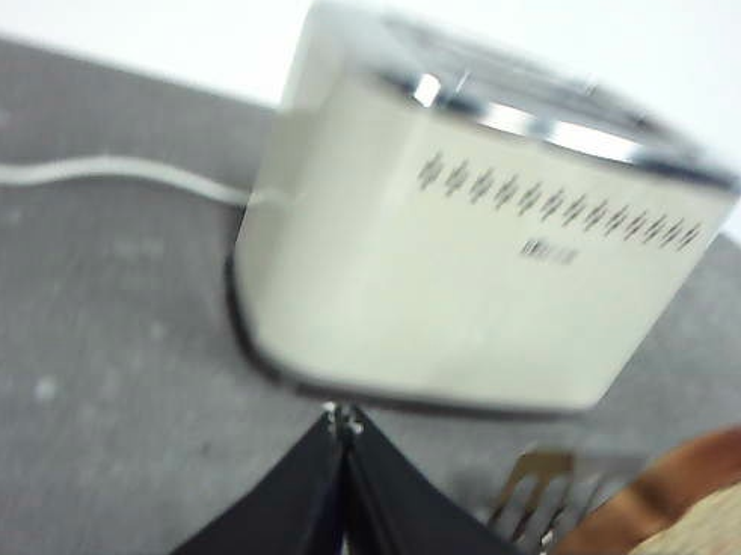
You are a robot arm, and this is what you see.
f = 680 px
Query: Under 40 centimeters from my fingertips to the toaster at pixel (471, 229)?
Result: Yes
